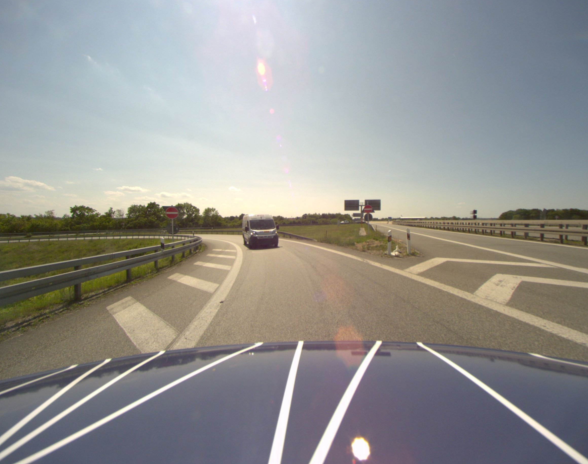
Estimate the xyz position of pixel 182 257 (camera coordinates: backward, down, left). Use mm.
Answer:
(-13743, 1496, 6505)

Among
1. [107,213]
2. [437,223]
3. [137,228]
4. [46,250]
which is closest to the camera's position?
[437,223]

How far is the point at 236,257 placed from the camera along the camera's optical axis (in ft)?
41.8

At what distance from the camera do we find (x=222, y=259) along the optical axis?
12501 mm

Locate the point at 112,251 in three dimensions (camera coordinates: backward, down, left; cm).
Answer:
(-4056, 327, 3084)

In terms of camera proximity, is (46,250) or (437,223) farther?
(46,250)

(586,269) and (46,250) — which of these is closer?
(586,269)

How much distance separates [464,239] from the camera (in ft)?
49.8

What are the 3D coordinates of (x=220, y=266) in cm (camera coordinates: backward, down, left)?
(-1006, 149, 312)

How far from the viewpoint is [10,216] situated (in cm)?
7596

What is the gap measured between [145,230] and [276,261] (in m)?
68.4

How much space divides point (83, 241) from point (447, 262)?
210 feet

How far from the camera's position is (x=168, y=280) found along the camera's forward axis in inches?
311

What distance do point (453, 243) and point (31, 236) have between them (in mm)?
91440

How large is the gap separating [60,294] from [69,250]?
5493 cm

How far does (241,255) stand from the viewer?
44.7 ft

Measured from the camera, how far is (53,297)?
493 centimetres

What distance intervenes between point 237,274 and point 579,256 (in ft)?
40.9

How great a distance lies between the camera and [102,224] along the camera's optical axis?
75.9 metres

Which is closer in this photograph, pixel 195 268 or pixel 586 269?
pixel 586 269

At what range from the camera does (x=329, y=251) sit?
1273 centimetres

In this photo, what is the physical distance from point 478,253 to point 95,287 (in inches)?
551

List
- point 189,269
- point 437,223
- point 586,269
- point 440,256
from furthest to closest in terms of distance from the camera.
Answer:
point 437,223, point 189,269, point 440,256, point 586,269
